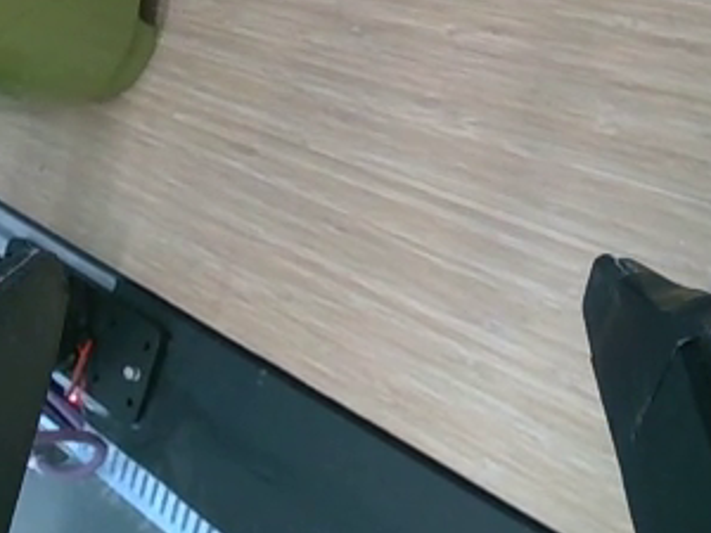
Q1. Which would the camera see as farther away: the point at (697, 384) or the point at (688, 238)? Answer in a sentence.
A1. When the point at (697, 384) and the point at (688, 238) are compared by camera distance, the farther is the point at (688, 238).

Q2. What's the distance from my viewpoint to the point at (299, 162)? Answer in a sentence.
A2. The distance from the camera to the point at (299, 162) is 56.1 cm.

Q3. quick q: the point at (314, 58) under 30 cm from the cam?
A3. no

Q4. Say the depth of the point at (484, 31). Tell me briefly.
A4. The point at (484, 31) sits 48.7 cm from the camera.

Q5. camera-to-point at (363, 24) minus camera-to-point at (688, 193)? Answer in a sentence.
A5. In this image, the point at (363, 24) is behind the point at (688, 193) by roughly 11.7 cm.

